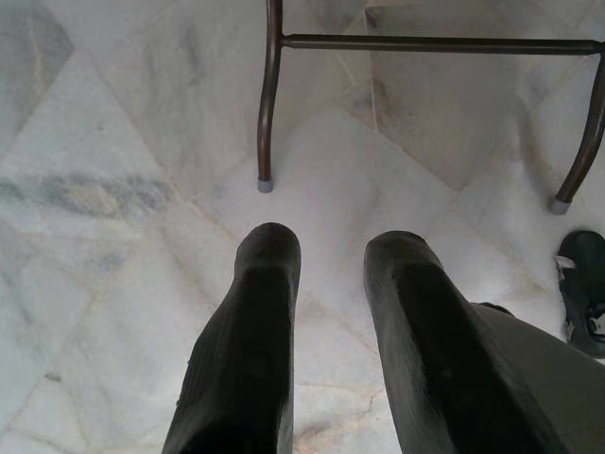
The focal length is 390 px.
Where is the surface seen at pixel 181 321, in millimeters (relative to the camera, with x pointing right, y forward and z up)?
(-216, 674, -167)

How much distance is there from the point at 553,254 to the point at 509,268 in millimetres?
69

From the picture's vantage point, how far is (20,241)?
0.719m

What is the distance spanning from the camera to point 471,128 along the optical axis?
1.986 ft

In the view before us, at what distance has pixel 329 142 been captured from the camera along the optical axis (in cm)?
63.3

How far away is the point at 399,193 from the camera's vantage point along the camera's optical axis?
619 mm

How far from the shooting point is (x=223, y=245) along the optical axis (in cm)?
65.9

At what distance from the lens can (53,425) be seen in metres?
0.718

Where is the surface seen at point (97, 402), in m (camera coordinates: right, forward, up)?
(-0.379, 0.703, -0.324)

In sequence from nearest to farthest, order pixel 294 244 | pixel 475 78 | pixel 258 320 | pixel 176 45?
pixel 258 320, pixel 294 244, pixel 475 78, pixel 176 45

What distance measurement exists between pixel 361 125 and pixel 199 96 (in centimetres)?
28.2

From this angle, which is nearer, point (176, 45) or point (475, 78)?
point (475, 78)

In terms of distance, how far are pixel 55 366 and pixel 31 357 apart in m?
0.051

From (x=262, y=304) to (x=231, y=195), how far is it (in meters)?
0.607

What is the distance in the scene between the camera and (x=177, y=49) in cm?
67.1

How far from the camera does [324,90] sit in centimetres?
63.4

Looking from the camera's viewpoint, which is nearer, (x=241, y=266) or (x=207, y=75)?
(x=241, y=266)

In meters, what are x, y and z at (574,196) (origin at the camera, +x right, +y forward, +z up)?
(0.390, 0.553, 0.043)

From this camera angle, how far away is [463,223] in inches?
23.91

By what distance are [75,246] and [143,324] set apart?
192 millimetres

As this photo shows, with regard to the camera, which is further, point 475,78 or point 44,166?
point 44,166

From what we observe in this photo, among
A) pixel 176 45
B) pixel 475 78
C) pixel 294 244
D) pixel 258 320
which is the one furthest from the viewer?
pixel 176 45

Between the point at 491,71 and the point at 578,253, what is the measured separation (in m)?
0.312
